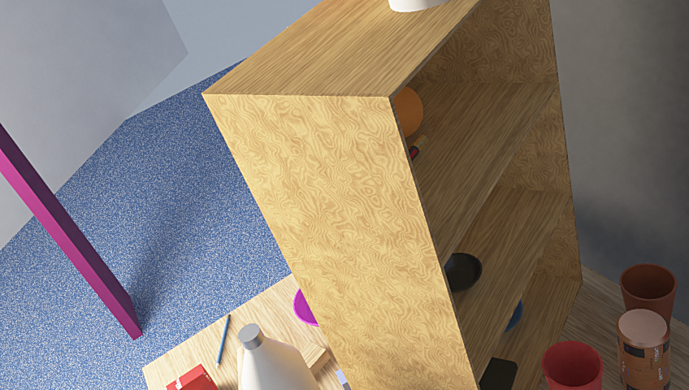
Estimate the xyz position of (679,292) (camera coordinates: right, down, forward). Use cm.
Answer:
(71.0, 20.6, 123.2)

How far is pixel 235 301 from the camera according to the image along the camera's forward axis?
8.923ft

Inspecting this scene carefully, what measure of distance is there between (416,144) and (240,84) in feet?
0.850

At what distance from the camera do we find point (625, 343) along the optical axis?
779mm

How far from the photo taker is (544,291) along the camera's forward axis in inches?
40.53

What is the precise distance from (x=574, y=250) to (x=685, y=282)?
39.4cm

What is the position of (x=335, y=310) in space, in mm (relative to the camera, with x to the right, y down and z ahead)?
(-12, 155, 777)

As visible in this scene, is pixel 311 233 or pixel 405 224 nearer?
pixel 405 224

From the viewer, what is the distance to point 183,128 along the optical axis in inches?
180.85

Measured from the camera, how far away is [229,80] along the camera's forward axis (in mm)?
635

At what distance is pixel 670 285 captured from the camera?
859 mm

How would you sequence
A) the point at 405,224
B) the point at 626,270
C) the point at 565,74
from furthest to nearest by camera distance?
the point at 565,74 > the point at 626,270 > the point at 405,224

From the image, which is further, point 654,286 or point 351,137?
point 654,286

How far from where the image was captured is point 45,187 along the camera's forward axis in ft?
8.331

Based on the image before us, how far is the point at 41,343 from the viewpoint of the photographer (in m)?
2.934

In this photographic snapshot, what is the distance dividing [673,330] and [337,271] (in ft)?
1.844

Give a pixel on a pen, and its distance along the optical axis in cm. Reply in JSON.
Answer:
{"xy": [223, 340], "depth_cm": 118.3}

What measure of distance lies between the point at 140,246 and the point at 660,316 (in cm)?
305.6

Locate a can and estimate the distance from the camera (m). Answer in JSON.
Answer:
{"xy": [643, 350], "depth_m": 0.765}
